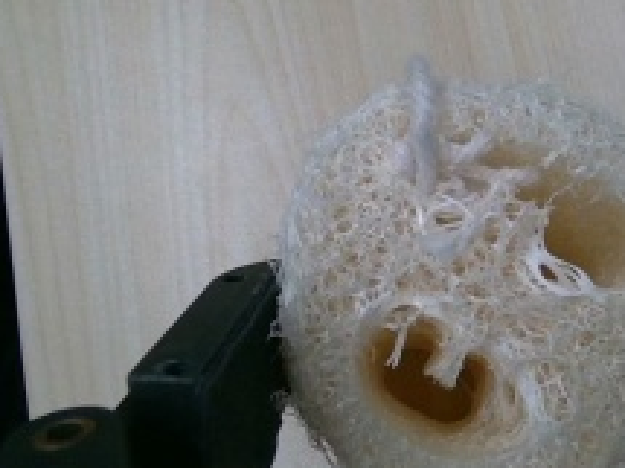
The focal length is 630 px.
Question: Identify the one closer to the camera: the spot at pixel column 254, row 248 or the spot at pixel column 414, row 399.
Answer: I'd say the spot at pixel column 414, row 399.

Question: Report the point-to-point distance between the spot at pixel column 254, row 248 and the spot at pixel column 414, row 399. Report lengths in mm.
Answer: Approximately 106 millimetres.

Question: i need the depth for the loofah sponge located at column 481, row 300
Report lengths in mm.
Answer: That's 69 millimetres.

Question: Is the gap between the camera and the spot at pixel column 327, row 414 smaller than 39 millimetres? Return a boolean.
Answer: False

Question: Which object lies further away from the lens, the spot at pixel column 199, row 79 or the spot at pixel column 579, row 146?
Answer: The spot at pixel column 199, row 79 is the farther one.

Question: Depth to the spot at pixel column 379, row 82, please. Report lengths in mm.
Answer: Its depth is about 177 millimetres.

